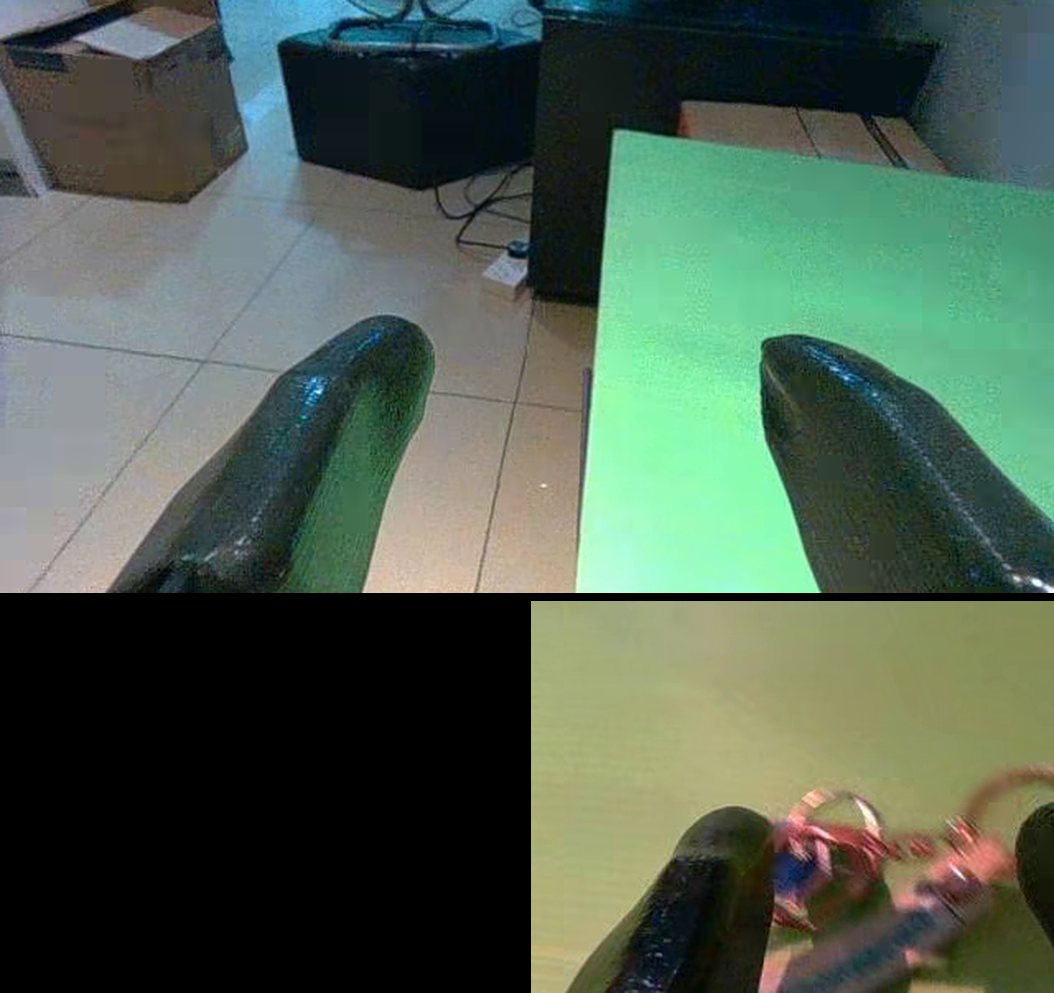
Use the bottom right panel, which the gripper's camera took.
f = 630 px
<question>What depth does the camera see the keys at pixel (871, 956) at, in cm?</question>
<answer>11.1 cm</answer>
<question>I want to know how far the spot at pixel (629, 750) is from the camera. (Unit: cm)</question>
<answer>15.7 cm</answer>
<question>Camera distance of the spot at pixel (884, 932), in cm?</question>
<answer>11.4 cm</answer>
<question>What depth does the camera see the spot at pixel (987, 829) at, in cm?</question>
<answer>12.4 cm</answer>
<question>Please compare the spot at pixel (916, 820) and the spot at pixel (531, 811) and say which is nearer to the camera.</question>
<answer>the spot at pixel (916, 820)</answer>
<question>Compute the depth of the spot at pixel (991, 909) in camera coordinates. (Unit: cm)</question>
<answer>12.0 cm</answer>
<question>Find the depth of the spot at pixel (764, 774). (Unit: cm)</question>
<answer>14.4 cm</answer>
